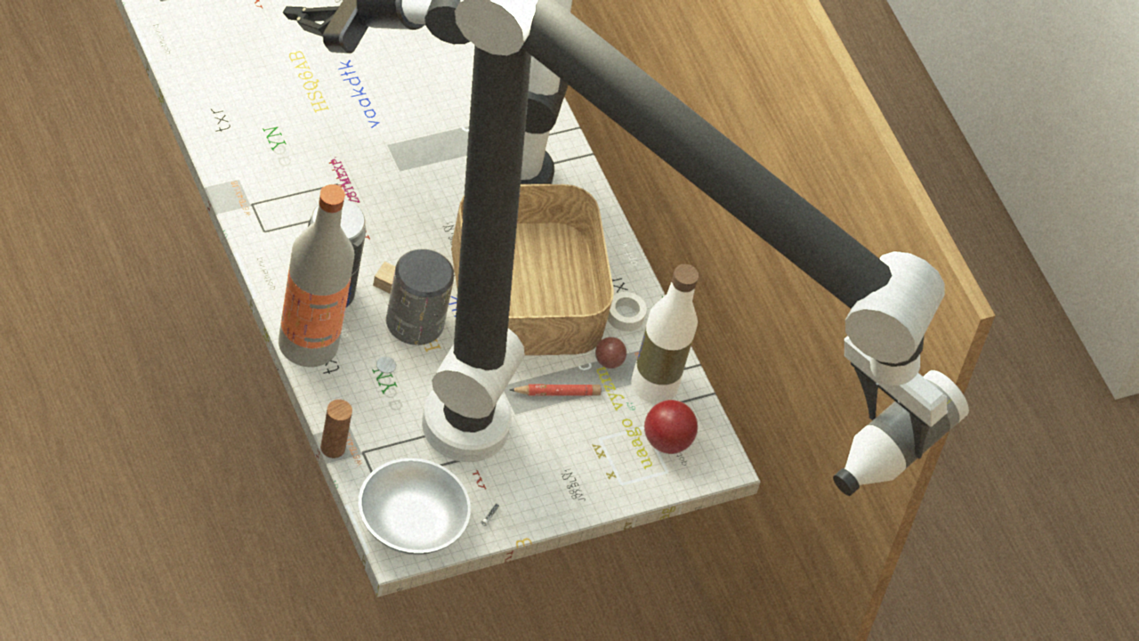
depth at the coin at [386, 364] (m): 4.92
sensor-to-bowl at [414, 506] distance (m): 4.80
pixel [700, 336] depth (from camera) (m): 5.62
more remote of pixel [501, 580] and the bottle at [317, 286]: pixel [501, 580]
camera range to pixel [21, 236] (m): 6.04
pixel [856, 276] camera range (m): 4.27
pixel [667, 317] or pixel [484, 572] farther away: pixel [484, 572]
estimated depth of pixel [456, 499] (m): 4.79
